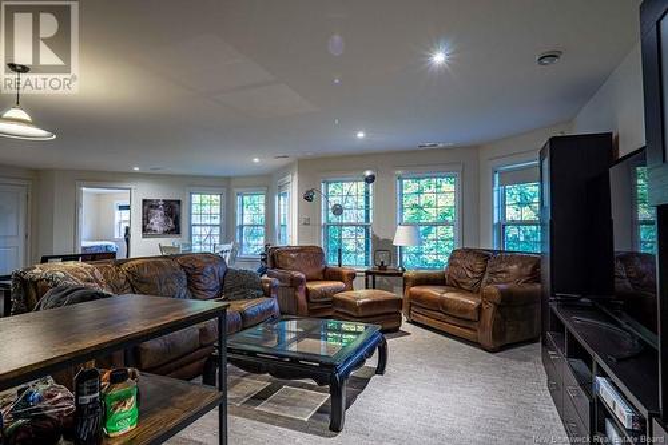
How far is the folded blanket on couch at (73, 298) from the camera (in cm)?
175.6
